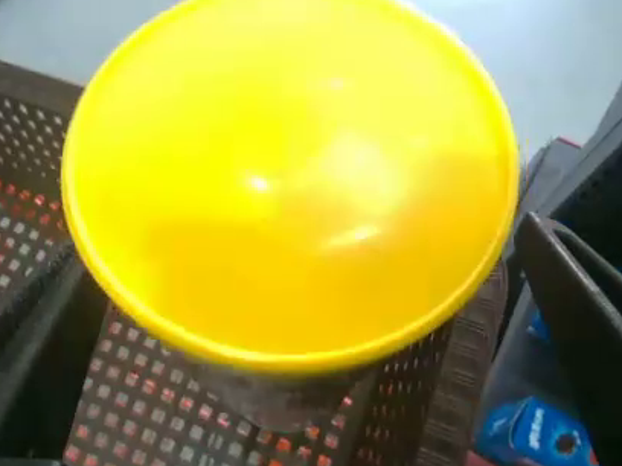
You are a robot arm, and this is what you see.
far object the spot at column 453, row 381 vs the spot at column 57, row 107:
spot at column 57, row 107
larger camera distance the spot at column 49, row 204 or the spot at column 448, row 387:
spot at column 49, row 204
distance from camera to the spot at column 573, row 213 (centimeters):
58.9
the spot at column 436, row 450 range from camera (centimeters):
17.8
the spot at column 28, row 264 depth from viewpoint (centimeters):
27.2
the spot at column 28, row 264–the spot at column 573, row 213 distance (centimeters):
56.2
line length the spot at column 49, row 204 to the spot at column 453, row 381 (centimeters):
24.3
